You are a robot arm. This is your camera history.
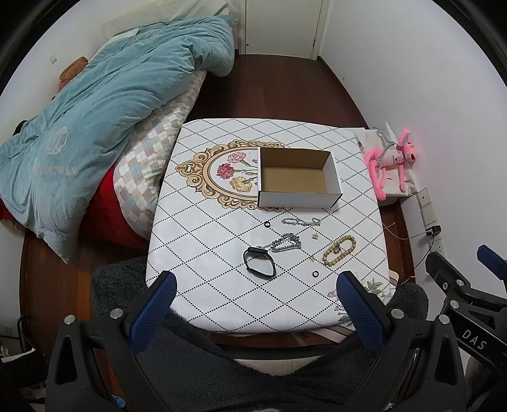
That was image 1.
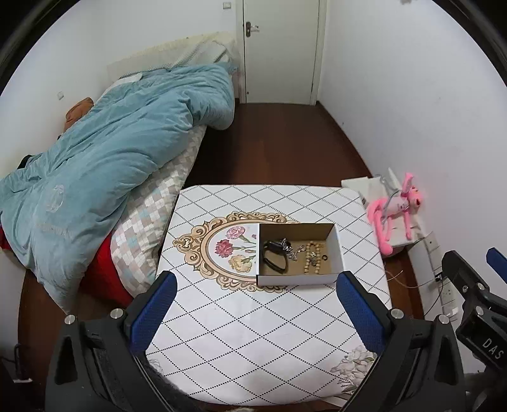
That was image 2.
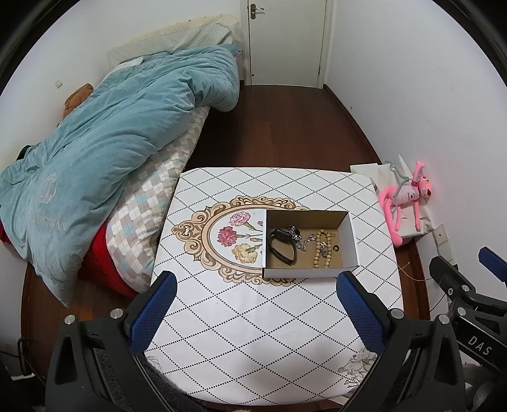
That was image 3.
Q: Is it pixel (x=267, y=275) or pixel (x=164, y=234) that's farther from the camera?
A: Pixel (x=164, y=234).
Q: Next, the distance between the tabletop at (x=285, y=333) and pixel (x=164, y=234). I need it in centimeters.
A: 34.2 centimetres.
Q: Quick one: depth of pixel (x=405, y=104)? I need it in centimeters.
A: 69.1 centimetres.
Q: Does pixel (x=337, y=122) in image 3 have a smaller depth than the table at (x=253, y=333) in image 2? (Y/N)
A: N.
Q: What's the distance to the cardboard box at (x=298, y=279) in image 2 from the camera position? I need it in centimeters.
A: 36.1 centimetres.
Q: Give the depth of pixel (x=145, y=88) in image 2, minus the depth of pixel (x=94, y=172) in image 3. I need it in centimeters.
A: 56.6 centimetres.
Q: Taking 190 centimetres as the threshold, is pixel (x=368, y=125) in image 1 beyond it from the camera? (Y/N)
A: N.
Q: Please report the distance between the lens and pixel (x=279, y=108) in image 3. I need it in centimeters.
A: 156.3 centimetres.
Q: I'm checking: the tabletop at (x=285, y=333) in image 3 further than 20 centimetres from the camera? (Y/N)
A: Y.
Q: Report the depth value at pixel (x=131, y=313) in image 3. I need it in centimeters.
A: 6.3 centimetres.
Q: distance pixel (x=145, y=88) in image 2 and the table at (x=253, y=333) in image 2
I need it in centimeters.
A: 136.8 centimetres.
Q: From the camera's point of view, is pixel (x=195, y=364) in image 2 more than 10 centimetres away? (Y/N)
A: Y.
